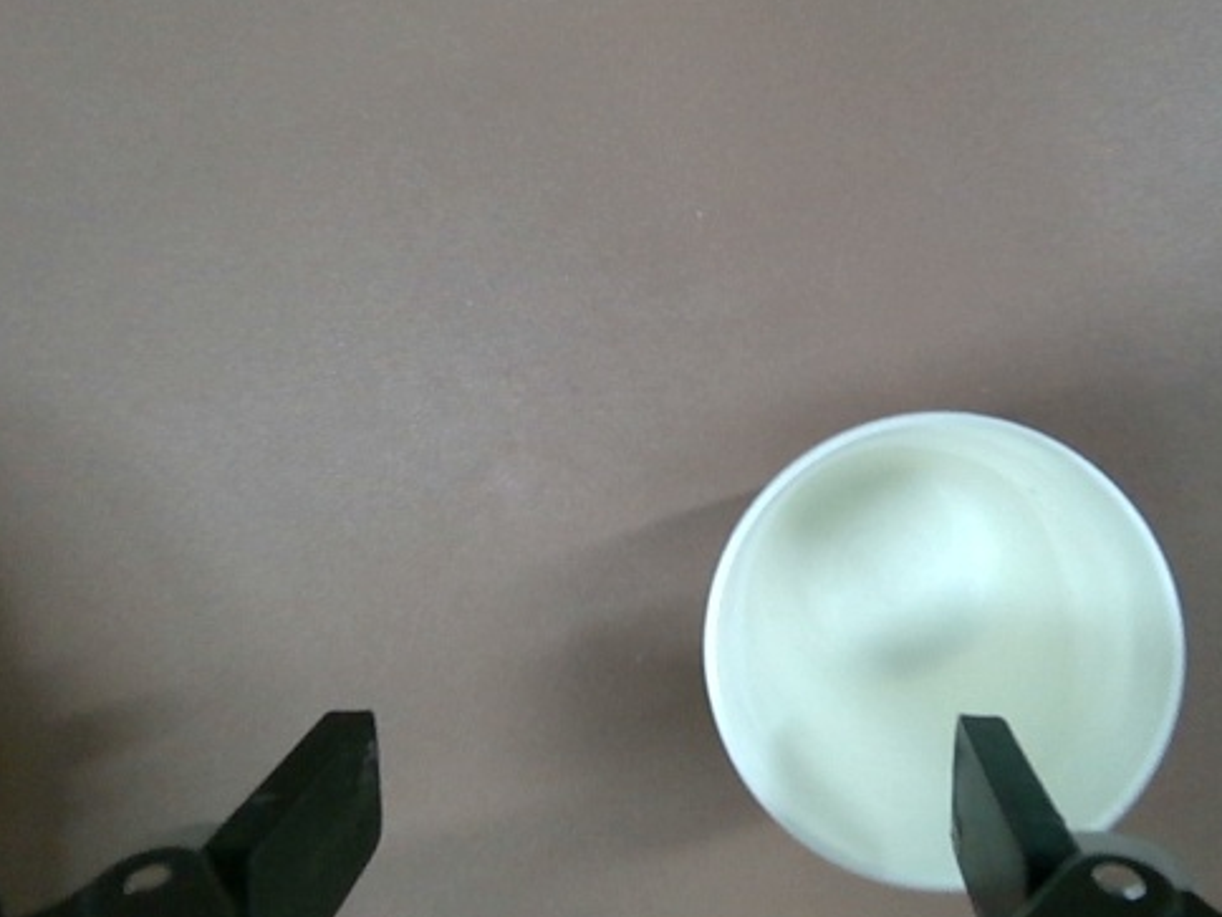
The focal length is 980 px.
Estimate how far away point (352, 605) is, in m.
0.248
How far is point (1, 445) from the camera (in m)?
0.253
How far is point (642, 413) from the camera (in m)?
0.245
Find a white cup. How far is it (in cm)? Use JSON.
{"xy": [935, 567], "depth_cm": 22.6}
